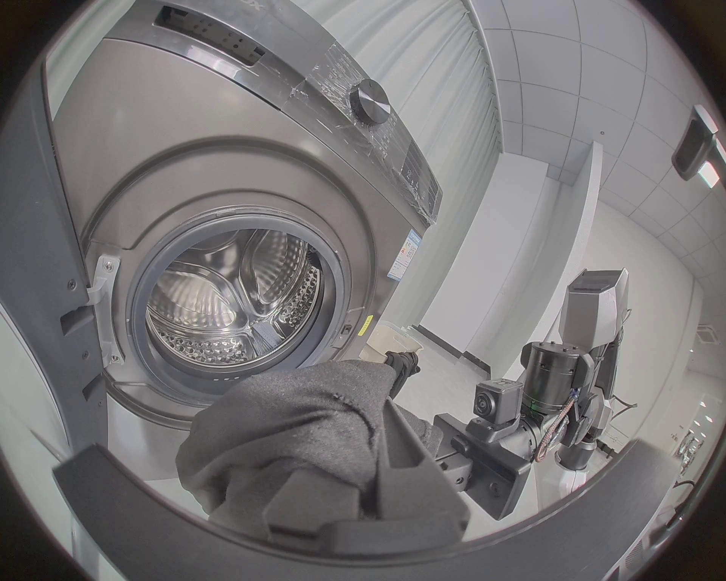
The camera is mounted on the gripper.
Relative to the camera, the point at <457, 317> sits at a depth of 2.4 meters.
The point at <203, 247> lies at roughly 0.4 meters from the camera.
From the viewpoint, the point at <509, 195> is farther than the point at <361, 115> by approximately 1.9 meters.
The distance between the lens and the point at <499, 222> is 2.2 meters.
Relative to the camera, the point at <478, 217> sits at a depth of 2.3 meters.
